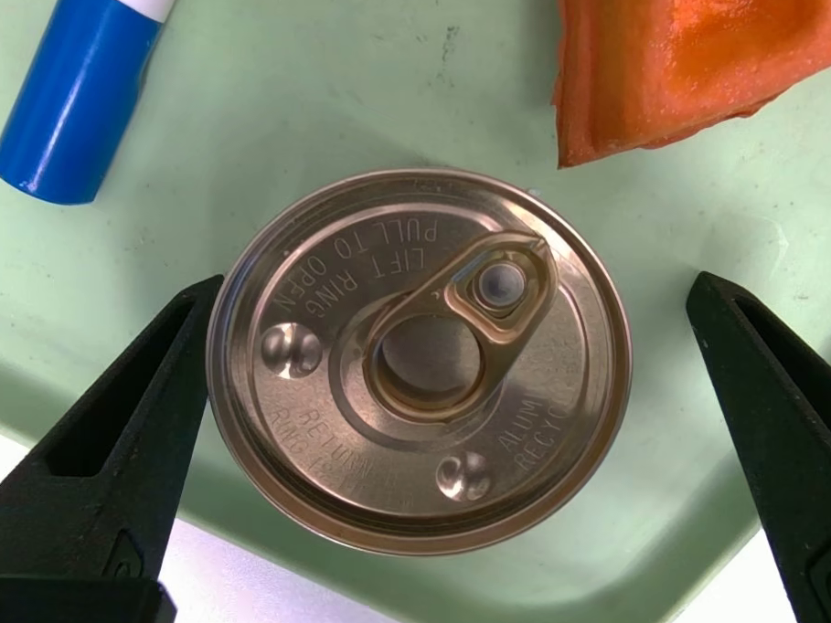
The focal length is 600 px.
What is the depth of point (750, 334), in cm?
9.4
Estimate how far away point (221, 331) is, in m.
0.092
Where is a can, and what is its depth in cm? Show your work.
Pixel: (420, 361)
Edges: (207, 362), (631, 362)
Span in the image = 631 − 207 = 424 px
Physical span ≈ 6.6 cm
Distance = focal length × physical span ÷ span in the image = 600 × 6.6 ÷ 424 = 9.3 cm
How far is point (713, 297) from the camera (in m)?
0.107
